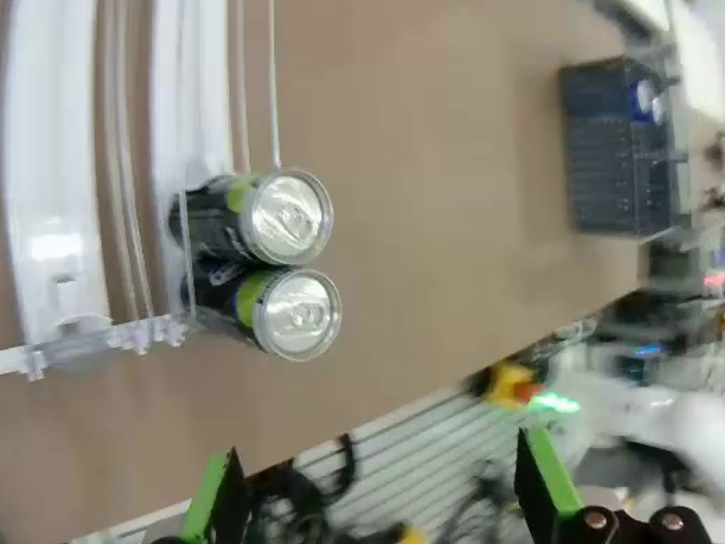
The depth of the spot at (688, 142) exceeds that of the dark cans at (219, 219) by 1.66 m.
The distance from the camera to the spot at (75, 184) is 0.32 m.
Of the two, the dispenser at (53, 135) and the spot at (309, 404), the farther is the spot at (309, 404).
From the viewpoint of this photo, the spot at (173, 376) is 0.39 m away.
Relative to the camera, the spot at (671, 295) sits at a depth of 2.47 m.
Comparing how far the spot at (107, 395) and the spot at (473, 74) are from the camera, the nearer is the spot at (107, 395).
